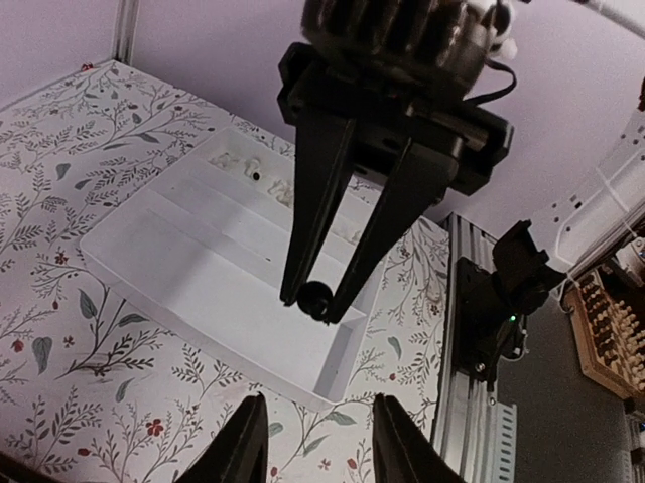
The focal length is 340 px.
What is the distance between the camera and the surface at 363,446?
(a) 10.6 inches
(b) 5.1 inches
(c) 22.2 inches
a
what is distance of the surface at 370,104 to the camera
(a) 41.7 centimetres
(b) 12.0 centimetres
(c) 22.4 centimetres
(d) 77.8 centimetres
b
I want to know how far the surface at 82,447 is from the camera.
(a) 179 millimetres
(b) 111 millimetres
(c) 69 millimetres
a
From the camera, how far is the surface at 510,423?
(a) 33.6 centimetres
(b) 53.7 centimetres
a
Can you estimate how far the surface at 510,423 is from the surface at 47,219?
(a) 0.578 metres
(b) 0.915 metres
a
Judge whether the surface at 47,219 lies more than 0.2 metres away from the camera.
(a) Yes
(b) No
a
